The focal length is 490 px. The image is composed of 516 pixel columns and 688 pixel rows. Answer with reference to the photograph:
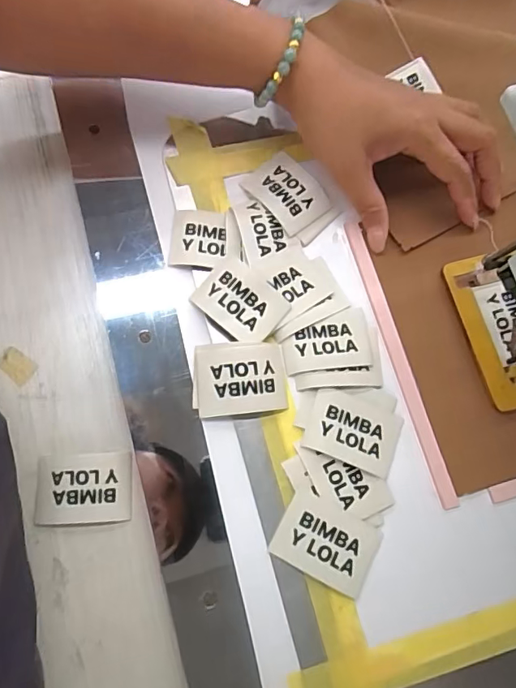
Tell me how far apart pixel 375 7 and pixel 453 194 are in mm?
163

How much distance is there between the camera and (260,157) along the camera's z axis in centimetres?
34.9

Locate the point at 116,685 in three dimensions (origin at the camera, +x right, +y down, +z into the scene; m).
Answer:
(-0.081, 0.195, 0.277)

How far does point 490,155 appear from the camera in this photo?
0.33 meters

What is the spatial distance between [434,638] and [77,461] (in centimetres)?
23.5

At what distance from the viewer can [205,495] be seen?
602 millimetres

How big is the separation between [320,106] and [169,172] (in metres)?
0.11

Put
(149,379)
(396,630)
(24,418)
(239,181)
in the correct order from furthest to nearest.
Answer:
(149,379) > (239,181) > (24,418) > (396,630)

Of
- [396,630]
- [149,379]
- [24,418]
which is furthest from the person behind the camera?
[149,379]

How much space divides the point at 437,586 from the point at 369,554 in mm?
45

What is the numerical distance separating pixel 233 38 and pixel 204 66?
0.03 metres

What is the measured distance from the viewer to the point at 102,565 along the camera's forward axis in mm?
293

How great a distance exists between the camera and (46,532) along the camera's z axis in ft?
0.97

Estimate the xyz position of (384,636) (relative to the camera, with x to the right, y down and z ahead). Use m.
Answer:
(0.072, 0.167, 0.277)

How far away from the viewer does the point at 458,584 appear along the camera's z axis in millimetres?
288

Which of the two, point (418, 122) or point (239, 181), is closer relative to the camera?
point (418, 122)

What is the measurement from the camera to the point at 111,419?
0.32m

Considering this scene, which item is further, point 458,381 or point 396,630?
point 458,381

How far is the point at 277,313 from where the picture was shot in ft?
1.03

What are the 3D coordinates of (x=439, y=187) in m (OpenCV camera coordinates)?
(0.131, -0.113, 0.350)

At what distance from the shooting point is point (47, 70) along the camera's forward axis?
31.6 cm

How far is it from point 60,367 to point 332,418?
0.18 meters
